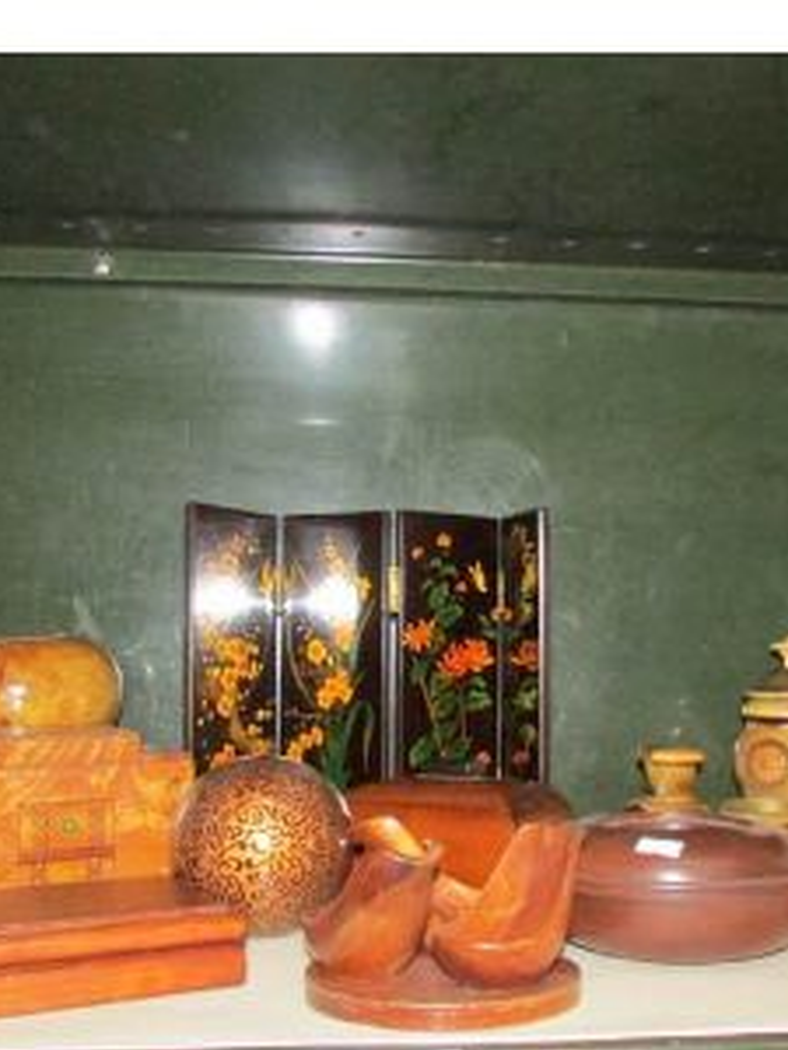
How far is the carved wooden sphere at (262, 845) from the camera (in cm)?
70.6
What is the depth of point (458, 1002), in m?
0.59
